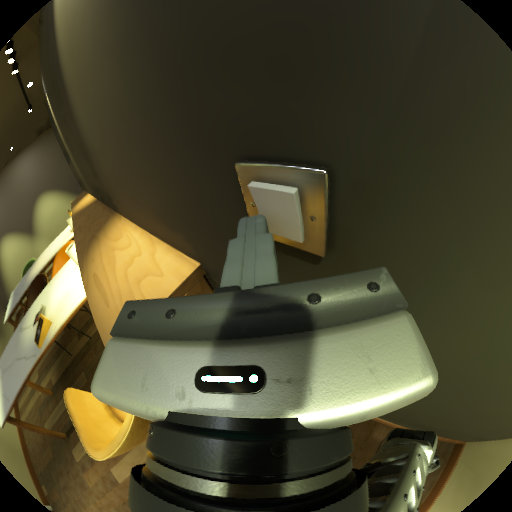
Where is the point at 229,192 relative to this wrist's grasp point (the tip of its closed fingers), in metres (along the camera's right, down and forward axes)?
(-0.028, -0.048, 0.059)

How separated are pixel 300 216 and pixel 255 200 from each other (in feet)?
0.140

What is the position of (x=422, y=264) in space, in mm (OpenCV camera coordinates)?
(131, 7, 117)

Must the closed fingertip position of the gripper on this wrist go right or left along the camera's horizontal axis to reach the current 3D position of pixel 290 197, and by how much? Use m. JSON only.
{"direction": "right", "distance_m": 0.027}

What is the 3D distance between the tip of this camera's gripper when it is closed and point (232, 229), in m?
0.114

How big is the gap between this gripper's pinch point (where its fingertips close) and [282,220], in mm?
32

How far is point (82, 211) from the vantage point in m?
1.259

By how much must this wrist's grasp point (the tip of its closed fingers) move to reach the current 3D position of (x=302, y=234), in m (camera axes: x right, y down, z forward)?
(0.042, 0.003, 0.018)

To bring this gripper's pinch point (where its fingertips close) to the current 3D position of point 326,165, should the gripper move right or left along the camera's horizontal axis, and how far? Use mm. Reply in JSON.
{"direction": "right", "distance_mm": 50}

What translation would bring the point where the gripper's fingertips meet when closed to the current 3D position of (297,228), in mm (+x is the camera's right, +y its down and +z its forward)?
(37, -1, 14)

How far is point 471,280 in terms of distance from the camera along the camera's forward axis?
0.287ft

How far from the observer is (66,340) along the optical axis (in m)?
1.476

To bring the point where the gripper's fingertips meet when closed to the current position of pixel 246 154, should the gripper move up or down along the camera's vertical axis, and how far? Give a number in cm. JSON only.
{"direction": "up", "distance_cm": 6.7}

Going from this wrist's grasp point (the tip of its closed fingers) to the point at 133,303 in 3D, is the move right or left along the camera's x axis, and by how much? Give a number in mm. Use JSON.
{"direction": "left", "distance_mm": 52}

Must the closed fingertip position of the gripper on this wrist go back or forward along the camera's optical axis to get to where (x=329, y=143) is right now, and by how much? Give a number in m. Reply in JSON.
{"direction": "back", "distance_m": 0.042}

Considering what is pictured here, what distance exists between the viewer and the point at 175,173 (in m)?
0.250

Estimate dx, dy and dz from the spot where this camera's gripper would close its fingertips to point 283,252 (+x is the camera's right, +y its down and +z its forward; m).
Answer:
(0.033, 0.018, 0.075)

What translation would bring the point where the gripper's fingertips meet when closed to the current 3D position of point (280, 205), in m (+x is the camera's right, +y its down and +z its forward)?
(0.021, -0.018, 0.004)

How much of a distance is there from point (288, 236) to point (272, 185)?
0.053 m

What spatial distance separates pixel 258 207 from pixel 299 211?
0.042 metres
